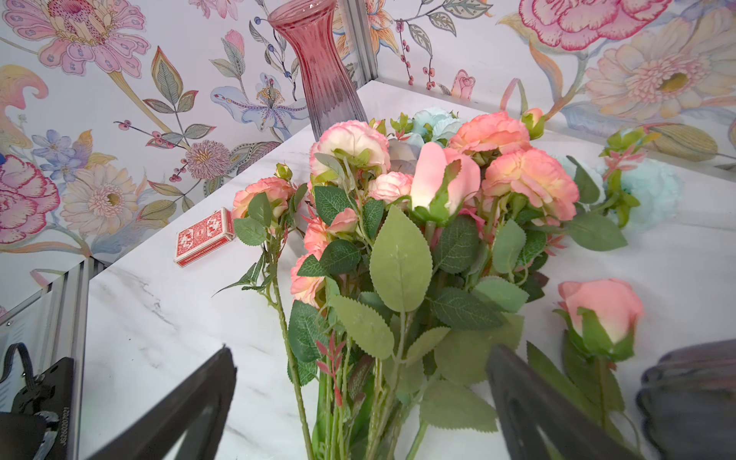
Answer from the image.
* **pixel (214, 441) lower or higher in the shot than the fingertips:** Lower.
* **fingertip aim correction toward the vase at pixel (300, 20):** 77mm to the left and 154mm up.
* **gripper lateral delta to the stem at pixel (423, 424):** 47mm to the right.
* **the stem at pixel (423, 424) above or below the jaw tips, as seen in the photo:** Below.
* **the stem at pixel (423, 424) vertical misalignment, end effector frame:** 126mm down.
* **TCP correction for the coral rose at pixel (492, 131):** 120mm to the right and 51mm up.
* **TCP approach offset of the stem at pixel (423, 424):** 47mm.
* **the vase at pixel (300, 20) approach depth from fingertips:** 329mm.
